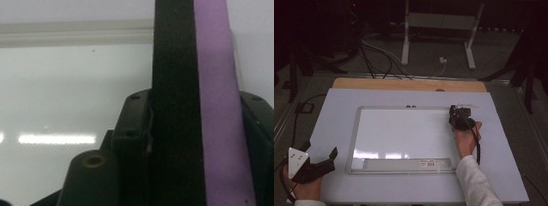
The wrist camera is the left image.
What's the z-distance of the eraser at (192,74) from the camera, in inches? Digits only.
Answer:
3.8
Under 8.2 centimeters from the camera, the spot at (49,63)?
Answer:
Nope.
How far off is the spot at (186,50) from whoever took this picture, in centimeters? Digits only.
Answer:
10.2
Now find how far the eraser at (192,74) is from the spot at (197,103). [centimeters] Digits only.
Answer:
1.1
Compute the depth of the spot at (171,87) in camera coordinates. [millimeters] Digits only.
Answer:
94
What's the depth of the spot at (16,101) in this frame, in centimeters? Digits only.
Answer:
15.7
